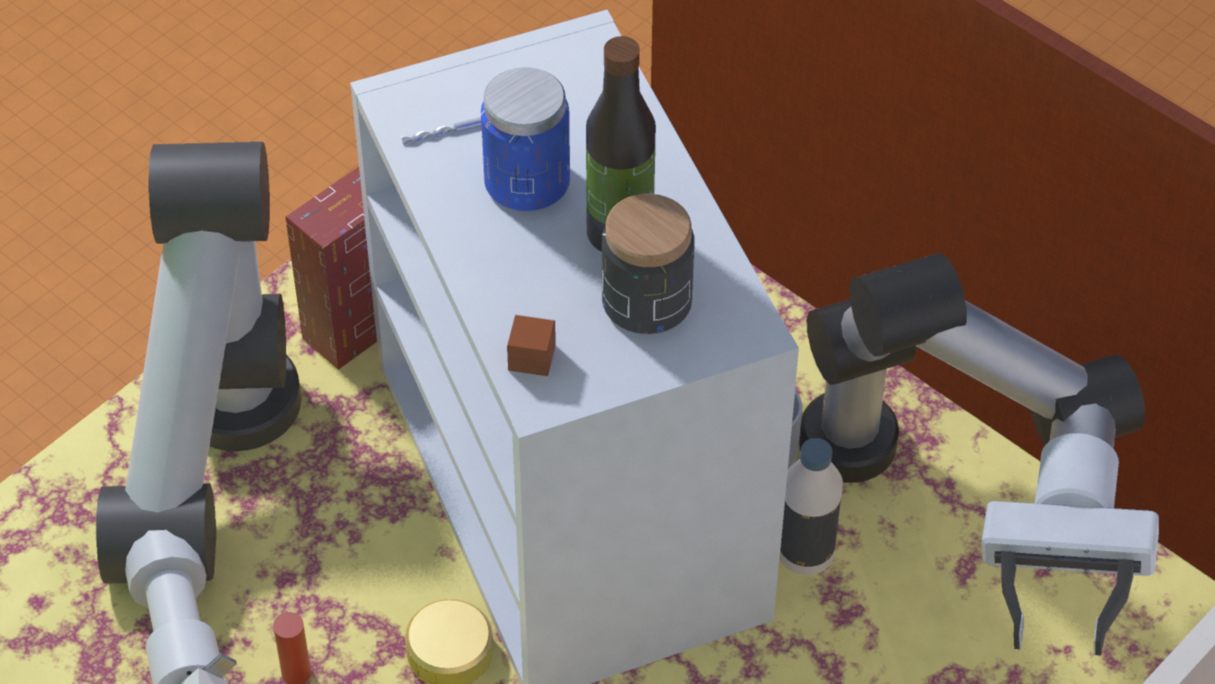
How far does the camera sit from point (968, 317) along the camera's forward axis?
2.521 metres

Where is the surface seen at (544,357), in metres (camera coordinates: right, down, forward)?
(-0.053, 0.013, 2.313)

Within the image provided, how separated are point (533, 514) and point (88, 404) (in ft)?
4.913

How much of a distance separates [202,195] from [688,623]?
2.042 ft

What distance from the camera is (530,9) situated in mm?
4212

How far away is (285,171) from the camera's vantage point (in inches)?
157.63

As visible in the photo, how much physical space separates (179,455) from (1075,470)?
0.862 m

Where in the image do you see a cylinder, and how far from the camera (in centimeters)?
(292, 647), 259.5 centimeters

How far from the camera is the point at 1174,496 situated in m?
3.170

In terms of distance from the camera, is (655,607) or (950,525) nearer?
(655,607)

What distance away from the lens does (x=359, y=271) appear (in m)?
2.804

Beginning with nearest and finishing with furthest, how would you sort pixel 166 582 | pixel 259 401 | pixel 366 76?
pixel 166 582 → pixel 259 401 → pixel 366 76

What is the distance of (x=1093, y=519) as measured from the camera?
8.117ft

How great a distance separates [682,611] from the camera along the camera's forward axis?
2615 mm

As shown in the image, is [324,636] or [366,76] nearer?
[324,636]

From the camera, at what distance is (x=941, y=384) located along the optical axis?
132.80 inches

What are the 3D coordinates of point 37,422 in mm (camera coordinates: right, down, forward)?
(-778, 110, 3719)

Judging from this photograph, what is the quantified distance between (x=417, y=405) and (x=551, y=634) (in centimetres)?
38.2
